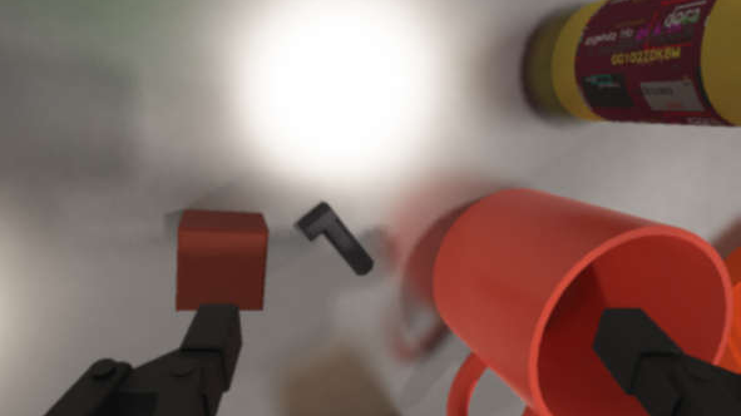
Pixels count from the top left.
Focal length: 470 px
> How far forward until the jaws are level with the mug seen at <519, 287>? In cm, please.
4.7
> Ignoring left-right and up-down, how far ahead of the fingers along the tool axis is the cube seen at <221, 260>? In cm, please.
5.4
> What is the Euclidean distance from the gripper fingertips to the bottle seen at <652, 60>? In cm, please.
13.1
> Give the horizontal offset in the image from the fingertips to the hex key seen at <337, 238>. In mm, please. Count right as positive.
-20
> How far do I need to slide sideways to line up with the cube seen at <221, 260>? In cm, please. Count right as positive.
-6.1
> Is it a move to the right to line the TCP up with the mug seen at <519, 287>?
yes
